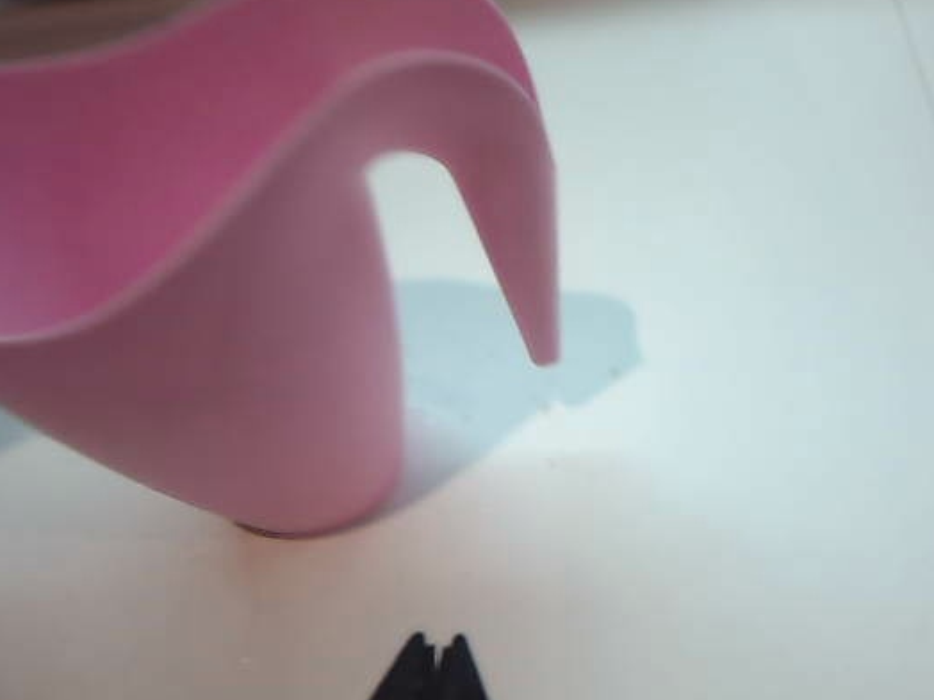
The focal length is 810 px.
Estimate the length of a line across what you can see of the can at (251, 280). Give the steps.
True size ≈ 21.1 cm
Edges: (183, 14), (316, 533)
Apparent size = √((316 - 183)² + (533 - 14)²) = 536 px
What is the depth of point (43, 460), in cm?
41.9
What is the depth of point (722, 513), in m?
0.342
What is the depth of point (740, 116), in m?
0.470
